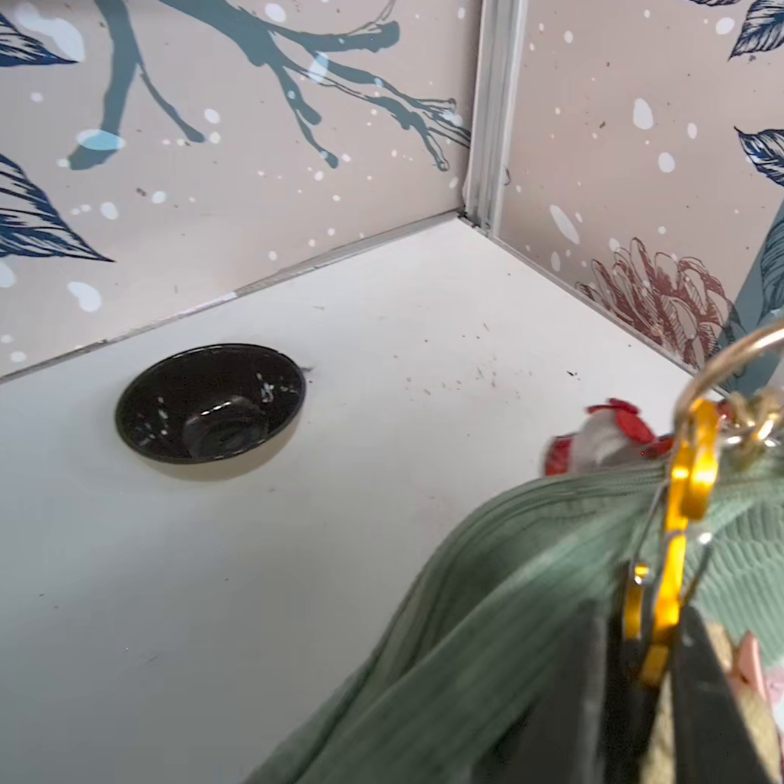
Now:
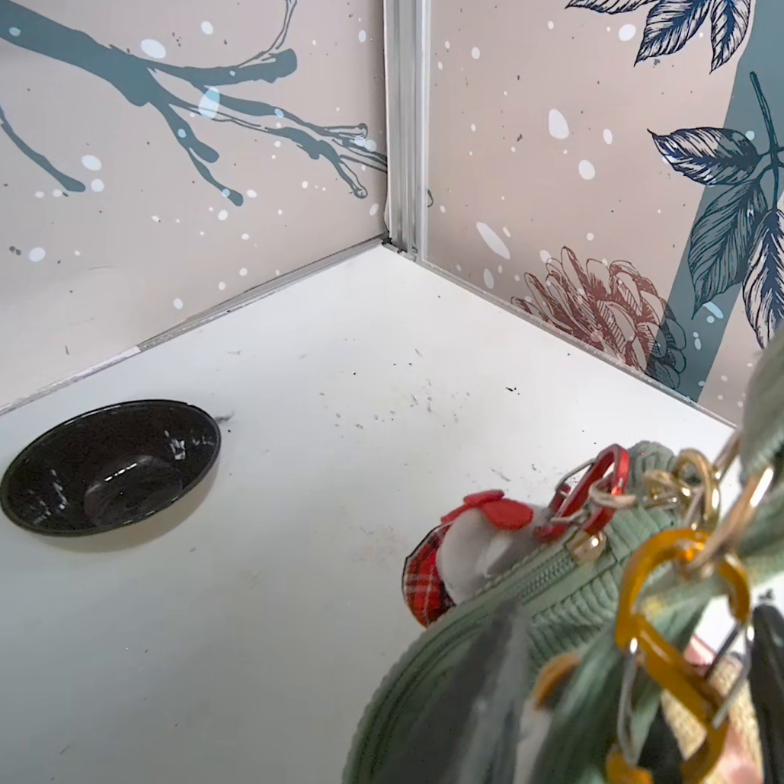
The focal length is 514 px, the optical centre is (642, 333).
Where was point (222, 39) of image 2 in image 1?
[335, 7]
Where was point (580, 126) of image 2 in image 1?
[665, 117]
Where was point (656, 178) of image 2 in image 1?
[737, 177]
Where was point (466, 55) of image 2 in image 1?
[559, 38]
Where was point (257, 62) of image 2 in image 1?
[364, 31]
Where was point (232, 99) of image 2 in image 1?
[338, 66]
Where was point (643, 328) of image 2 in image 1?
[705, 328]
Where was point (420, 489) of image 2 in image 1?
[479, 461]
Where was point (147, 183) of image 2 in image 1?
[257, 139]
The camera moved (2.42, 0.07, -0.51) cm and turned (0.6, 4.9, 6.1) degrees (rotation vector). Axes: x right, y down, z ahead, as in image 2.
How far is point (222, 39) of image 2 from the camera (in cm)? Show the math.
Same point in image 1: (335, 7)
Lens distortion: small, but non-square pixels can throw off triangulation
Estimated depth ≈ 52.0 cm
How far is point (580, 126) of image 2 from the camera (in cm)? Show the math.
Same point in image 1: (665, 117)
Lens distortion: small, but non-square pixels can throw off triangulation
Estimated depth ≈ 63.2 cm
